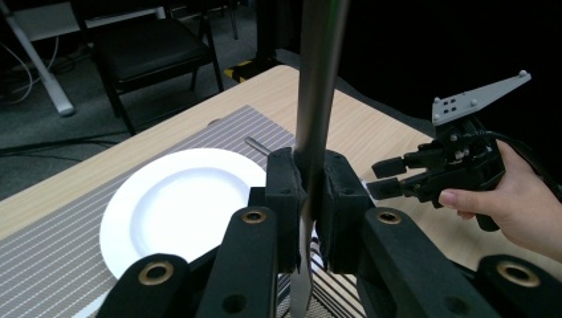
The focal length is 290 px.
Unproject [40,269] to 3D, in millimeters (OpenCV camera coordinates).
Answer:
(-278, 127, 329)

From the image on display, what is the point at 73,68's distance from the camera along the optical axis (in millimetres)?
1803

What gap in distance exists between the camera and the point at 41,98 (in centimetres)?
156.9

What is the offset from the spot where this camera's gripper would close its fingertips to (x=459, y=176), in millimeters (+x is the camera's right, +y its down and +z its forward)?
(171, 10, 176)

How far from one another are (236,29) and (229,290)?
228.9 cm

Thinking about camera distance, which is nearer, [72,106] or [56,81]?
[72,106]

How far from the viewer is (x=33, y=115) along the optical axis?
146.8 centimetres

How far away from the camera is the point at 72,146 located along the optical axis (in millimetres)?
1330

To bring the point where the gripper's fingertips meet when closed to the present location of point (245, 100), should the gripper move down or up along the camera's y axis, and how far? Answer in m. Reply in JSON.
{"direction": "up", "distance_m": 0.125}

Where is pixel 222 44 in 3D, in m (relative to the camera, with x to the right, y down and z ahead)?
(-0.421, -0.819, 2.043)

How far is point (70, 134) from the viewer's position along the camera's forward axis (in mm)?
1381

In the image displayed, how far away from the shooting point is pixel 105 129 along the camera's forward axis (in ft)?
4.654

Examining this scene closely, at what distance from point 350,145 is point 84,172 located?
423 millimetres

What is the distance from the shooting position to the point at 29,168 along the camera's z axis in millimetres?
1227

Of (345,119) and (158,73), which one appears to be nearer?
(345,119)

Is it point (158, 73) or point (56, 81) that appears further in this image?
point (56, 81)

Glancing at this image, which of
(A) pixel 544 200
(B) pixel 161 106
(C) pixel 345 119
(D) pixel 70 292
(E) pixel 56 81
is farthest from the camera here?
(E) pixel 56 81

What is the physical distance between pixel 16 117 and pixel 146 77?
949mm

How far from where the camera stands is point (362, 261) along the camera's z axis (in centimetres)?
7.9

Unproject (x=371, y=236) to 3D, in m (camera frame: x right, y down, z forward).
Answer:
(0.021, 0.018, 0.068)

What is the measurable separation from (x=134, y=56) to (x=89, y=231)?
911 mm

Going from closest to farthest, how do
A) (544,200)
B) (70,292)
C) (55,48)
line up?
(544,200) < (70,292) < (55,48)

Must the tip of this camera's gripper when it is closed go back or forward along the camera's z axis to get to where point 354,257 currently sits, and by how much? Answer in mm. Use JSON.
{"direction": "back", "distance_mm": 32}

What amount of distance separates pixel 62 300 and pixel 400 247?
0.383 metres

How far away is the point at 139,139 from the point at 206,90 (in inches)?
48.63

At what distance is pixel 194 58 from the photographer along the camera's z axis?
1130mm

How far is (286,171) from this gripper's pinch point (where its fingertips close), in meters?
0.027
